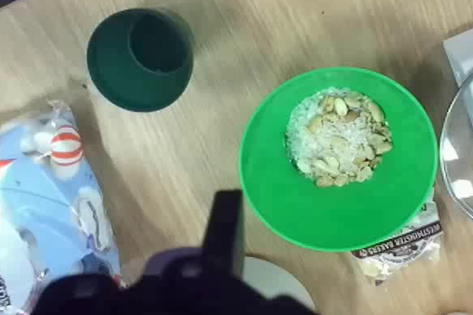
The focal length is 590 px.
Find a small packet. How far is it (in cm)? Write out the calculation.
Position in the image: (415, 244)
Edges: (367, 275), (440, 222)
Span in pixels = √((440 - 367)² + (275 - 222)²) = 90 px
True span ≈ 8.5 cm
Distance = focal length · true span / span in pixels = 590 · 8.5 / 90 = 55.7 cm
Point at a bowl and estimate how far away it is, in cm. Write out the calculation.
Position in the image: (339, 217)
Edges: (239, 159), (437, 159)
Span in pixels = 437 - 239 = 198 px
True span ≈ 16.0 cm
Distance = focal length · true span / span in pixels = 590 · 16.0 / 198 = 47.7 cm
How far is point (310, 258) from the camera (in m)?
0.579
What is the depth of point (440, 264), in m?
0.588
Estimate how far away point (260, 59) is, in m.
0.510
